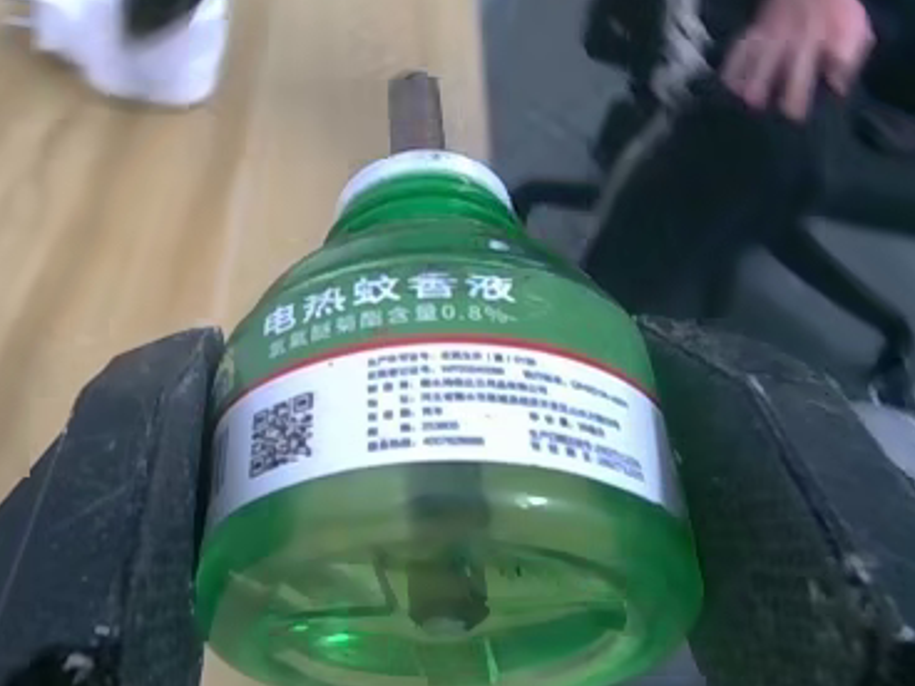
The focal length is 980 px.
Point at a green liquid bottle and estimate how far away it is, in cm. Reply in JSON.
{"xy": [451, 528], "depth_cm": 6.4}
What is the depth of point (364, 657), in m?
0.081
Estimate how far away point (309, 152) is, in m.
0.379
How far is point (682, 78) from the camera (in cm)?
93.4
